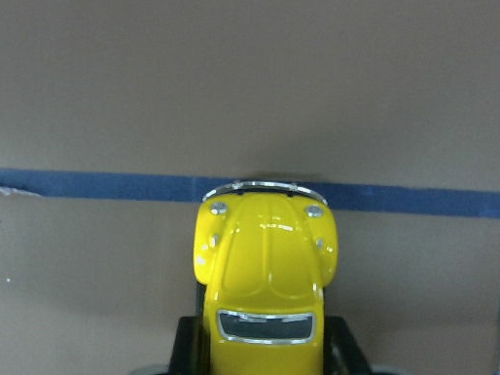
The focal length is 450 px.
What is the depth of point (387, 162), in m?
0.170
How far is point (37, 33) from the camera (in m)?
0.167
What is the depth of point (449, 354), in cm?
17.6
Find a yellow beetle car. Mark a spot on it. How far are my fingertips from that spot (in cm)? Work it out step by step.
Where the fingertips would meet: pixel (260, 343), depth ≈ 16.0 cm
Yellow beetle car: pixel (265, 258), depth ≈ 14.0 cm
Ahead = object depth - fingertip depth = 14.0 - 16.0 = -2.0 cm
Right of the fingertips ≈ 0.0 cm
Down from the fingertips ≈ -3.4 cm
Total distance = √(ahead² + right² + down²) = √((-2.0)² + 0.0² + (-3.4)²) = 3.9 cm
